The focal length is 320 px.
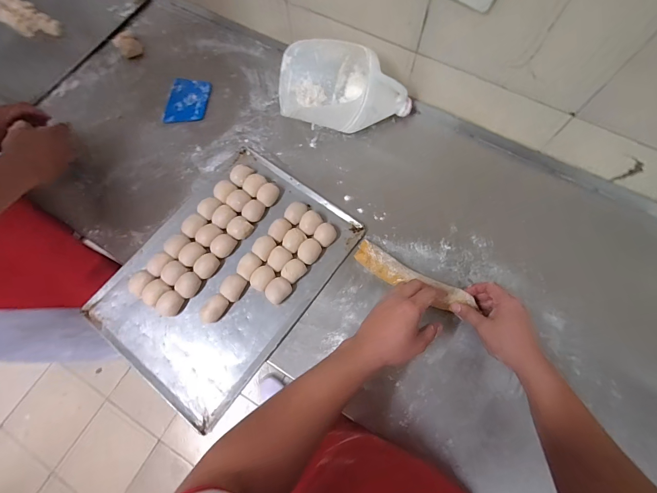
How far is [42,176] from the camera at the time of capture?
0.590 meters

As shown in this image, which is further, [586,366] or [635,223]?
[635,223]

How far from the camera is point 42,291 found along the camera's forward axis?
61.6 cm

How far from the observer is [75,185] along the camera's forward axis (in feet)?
2.247

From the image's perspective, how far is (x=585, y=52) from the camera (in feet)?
1.550

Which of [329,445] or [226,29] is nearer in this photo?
[329,445]

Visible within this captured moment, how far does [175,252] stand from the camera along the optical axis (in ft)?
2.014

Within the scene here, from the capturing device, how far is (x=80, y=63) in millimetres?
835

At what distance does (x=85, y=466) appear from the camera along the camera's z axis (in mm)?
1285

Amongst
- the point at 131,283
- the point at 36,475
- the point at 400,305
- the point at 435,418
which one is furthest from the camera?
the point at 36,475

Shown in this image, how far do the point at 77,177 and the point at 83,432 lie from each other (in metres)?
1.192

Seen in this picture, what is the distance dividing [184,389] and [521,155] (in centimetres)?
79.0

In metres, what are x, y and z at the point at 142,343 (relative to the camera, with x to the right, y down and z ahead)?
(-0.334, 0.174, 0.577)

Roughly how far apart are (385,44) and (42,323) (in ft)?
2.920

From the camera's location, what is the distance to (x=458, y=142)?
72.3cm

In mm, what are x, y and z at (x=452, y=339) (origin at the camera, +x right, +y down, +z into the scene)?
(215, 162, 555)

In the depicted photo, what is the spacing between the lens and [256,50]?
0.813 meters

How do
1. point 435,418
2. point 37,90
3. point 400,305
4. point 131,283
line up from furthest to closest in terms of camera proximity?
point 37,90
point 131,283
point 435,418
point 400,305

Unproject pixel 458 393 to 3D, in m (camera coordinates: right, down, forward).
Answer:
(0.215, 0.243, 0.530)

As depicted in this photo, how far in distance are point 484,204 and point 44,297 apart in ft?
3.087

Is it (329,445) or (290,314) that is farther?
(290,314)

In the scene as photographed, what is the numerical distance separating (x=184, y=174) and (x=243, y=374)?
0.434m

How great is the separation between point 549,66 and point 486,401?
0.551 meters
